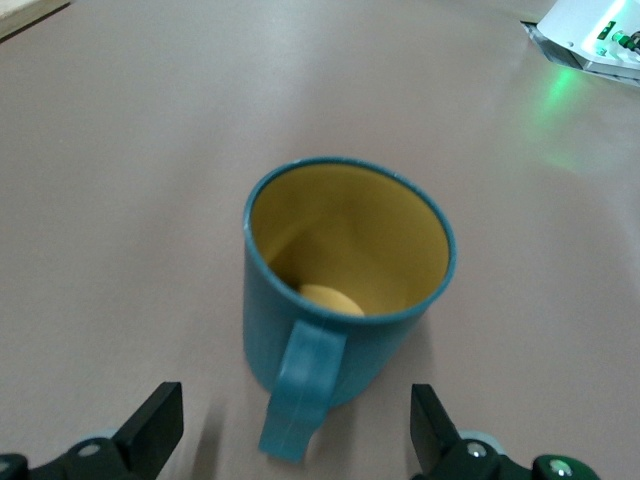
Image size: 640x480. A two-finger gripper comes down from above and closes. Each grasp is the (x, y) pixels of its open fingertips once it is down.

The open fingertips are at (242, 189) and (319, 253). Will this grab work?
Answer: Yes

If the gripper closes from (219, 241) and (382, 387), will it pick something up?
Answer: Yes

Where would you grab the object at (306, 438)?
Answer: [[232, 319], [445, 308]]

